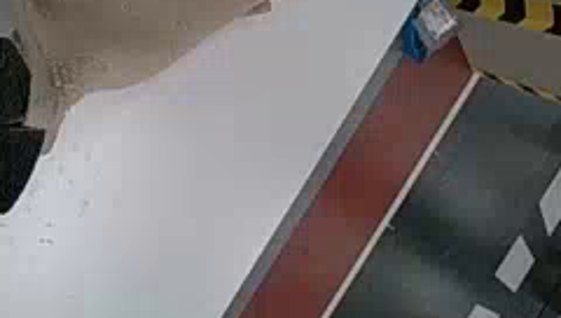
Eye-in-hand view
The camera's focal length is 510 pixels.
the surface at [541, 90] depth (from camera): 2.76 meters
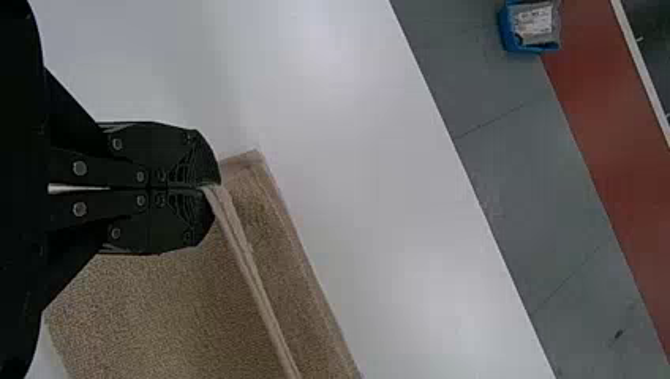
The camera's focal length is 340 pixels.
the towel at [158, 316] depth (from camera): 0.23 meters
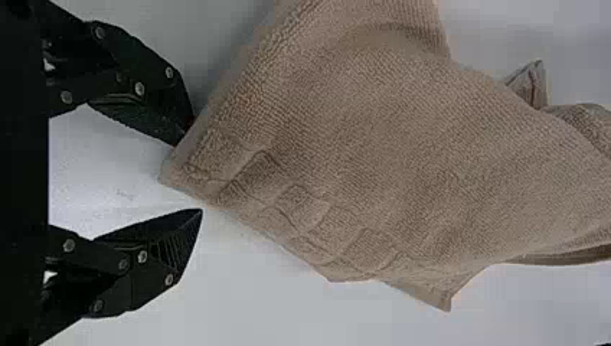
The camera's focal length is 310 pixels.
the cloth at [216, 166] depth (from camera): 0.18 meters
